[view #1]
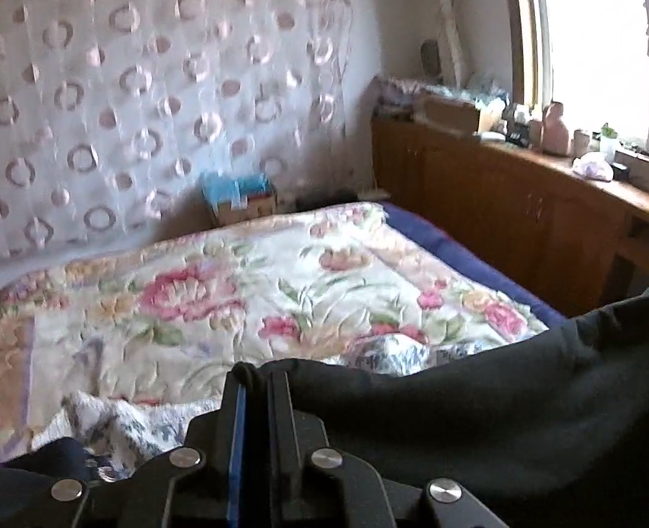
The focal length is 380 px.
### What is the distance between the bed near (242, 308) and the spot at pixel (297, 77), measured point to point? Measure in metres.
About 1.40 m.

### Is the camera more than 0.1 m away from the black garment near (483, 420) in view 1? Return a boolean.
True

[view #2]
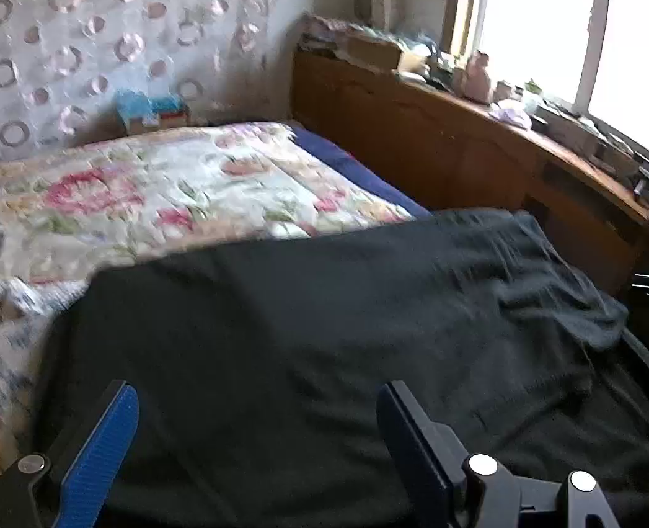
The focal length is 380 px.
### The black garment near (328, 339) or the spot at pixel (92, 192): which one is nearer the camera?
The black garment near (328, 339) is closest.

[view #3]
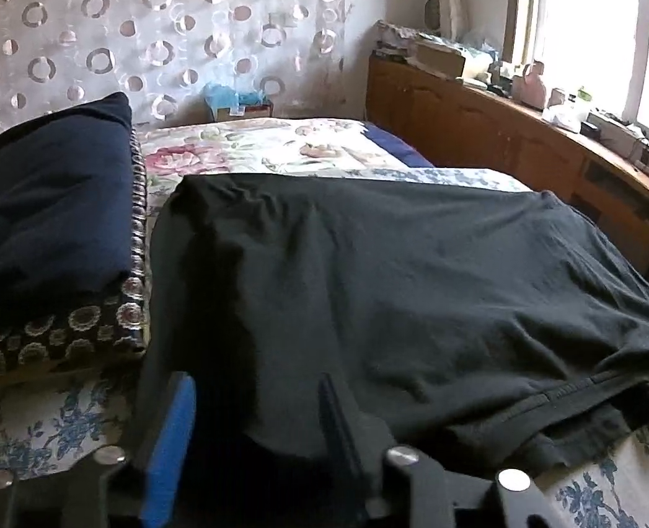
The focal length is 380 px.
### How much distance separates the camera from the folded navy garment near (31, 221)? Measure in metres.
About 0.17 m.

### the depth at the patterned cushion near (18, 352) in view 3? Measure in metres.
It's about 0.13 m away.

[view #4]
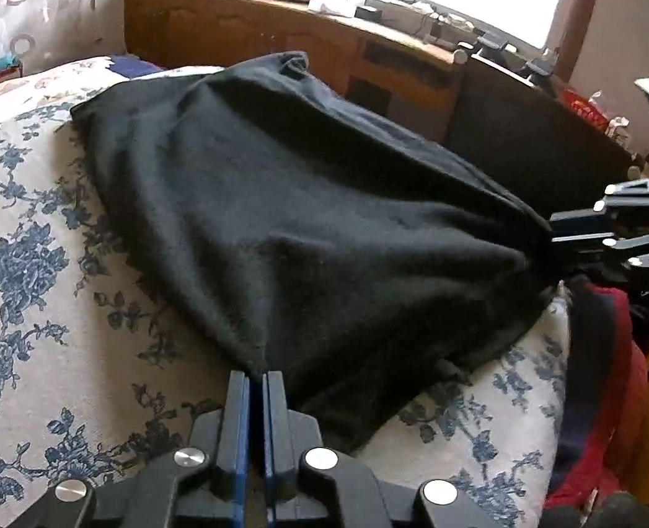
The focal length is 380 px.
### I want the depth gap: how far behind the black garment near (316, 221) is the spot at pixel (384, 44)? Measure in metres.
Depth difference is 0.93 m.

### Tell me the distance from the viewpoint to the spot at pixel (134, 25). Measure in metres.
Estimated at 1.63 m.

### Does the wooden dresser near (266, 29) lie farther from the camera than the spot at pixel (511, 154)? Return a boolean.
True

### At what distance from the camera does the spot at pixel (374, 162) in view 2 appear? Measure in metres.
Maybe 1.75 m.

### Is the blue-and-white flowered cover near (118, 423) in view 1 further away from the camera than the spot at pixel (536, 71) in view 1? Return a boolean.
False

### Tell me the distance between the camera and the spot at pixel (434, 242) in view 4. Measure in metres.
0.21 m.

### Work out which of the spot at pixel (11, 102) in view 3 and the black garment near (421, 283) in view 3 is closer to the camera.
The black garment near (421, 283) in view 3 is in front.

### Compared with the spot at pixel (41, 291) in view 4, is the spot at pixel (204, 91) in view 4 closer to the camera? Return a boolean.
False

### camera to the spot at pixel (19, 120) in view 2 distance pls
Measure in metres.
1.27 m or so.

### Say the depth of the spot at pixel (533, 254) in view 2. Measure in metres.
Estimated at 0.40 m.

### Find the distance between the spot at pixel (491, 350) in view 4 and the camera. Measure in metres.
About 0.21 m.

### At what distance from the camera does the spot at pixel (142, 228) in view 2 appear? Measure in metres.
I'd estimate 0.76 m.

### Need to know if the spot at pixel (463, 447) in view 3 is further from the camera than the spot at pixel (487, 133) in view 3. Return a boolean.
False

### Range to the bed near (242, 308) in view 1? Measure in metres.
I'd estimate 0.89 m.

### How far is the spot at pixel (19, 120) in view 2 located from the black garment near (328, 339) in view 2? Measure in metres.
Roughly 1.86 m.

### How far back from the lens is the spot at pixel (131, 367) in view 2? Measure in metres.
It's roughly 0.19 m from the lens.

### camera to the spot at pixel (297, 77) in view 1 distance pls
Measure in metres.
1.81 m.

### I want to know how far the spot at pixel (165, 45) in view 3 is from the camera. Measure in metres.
Depth: 1.62 m.

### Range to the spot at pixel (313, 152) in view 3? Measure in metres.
Approximately 1.24 m.

